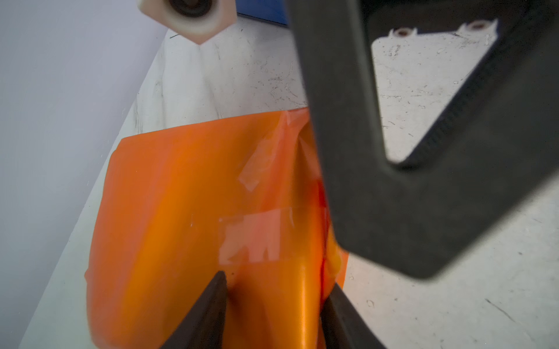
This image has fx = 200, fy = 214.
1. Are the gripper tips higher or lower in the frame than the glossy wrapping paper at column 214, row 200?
lower
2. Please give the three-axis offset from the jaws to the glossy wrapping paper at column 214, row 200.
left by 3.5 centimeters, up by 2.3 centimeters and forward by 3.4 centimeters
